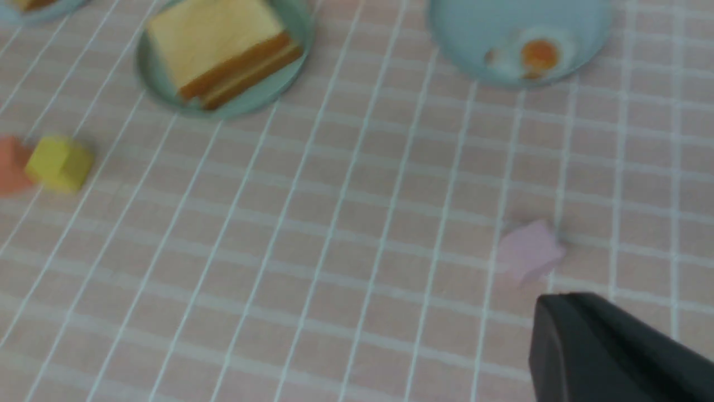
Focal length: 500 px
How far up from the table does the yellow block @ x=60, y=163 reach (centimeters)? 3.5
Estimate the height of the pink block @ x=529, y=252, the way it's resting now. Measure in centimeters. 3.4
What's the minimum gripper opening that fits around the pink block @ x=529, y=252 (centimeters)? 4.5
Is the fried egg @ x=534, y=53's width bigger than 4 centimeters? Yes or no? yes
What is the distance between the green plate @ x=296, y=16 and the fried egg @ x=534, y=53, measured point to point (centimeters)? 25.6
